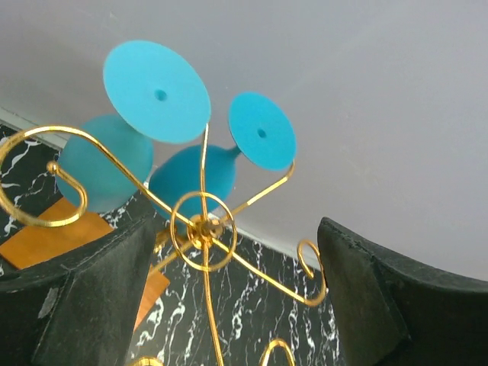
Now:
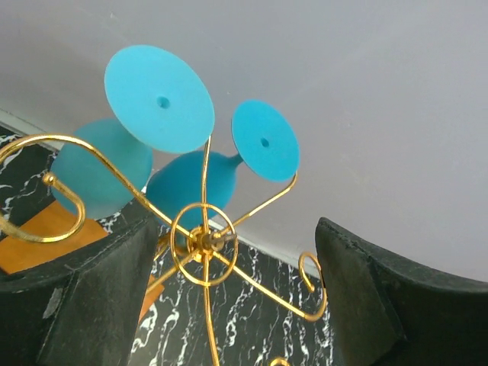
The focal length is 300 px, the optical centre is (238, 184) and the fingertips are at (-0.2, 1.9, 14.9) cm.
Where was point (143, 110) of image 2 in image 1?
[141, 102]
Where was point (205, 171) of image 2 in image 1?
[203, 160]
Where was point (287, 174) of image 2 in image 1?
[284, 163]
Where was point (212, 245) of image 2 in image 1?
[210, 231]
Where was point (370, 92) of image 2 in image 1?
[366, 83]
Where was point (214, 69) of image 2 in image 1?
[212, 65]
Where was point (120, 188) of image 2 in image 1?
[123, 181]
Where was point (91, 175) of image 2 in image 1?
[94, 169]
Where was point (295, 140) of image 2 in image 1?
[292, 131]
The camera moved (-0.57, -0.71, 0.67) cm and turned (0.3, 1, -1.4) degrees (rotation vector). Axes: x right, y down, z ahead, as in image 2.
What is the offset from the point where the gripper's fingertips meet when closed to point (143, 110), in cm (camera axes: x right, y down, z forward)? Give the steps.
Match in image 1: (141, 102)
Lens distortion: small
Corrected for the turn = (141, 102) rotated by (-0.3, -1, 1.4) degrees = (137, 101)
Disparity in y = 101 - 110 = -9 px, too small to triangulate
Depth by eye: about 17.8 cm
Right of the camera = (x - centre x) * depth / focal length = (143 - 238) * 17.8 / 300 = -5.6 cm
Down from the camera = (y - centre y) * depth / focal length = (110 - 184) * 17.8 / 300 = -4.4 cm
Offset = (right, down, depth) - fingertips = (-5.6, -4.4, 17.8) - (-0.2, 1.9, 14.9) = (-5.4, -6.3, 2.9) cm
Between the fingers? no
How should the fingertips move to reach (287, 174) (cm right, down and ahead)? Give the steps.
Match in image 1: (284, 163)
Lens distortion: small
Corrected for the turn = (284, 163) rotated by (-0.3, -1, 1.4) degrees = (279, 166)
Disparity in x = 279 - 287 = -8 px, too small to triangulate
Depth by eye: about 24.5 cm
Right of the camera = (x - centre x) * depth / focal length = (287 - 238) * 24.5 / 300 = 4.0 cm
Down from the camera = (y - centre y) * depth / focal length = (174 - 184) * 24.5 / 300 = -0.8 cm
Offset = (right, down, depth) - fingertips = (4.0, -0.8, 24.5) - (-0.2, 1.9, 14.9) = (4.2, -2.7, 9.6) cm
Between the fingers? no
